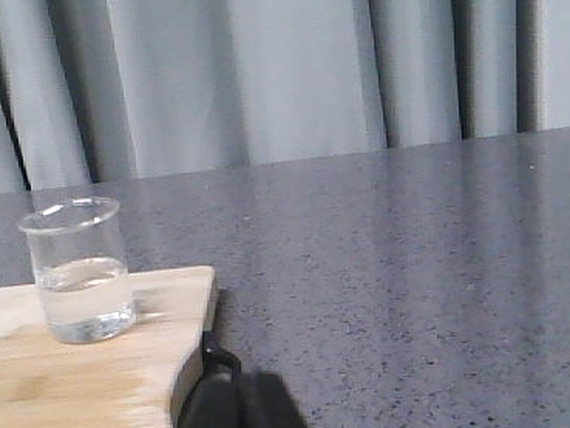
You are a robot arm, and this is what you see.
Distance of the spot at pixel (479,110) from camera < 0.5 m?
Nope.
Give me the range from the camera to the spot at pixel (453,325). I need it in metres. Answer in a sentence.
In camera coordinates, the spot at pixel (453,325) has a depth of 0.374 m.
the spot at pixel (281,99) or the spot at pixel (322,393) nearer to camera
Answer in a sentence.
Of the spot at pixel (281,99) and the spot at pixel (322,393), the camera is closer to the spot at pixel (322,393).
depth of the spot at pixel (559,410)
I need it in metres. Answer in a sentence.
Along the camera's viewing axis, the spot at pixel (559,410) is 0.295 m out.
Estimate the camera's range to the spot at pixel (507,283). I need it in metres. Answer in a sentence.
Looking through the camera, the spot at pixel (507,283) is about 0.413 m away.
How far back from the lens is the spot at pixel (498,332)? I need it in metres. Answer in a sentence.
The spot at pixel (498,332) is at a depth of 0.361 m.
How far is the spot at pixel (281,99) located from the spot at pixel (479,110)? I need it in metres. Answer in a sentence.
A straight line from the spot at pixel (281,99) to the spot at pixel (479,110) would be 0.188 m long.
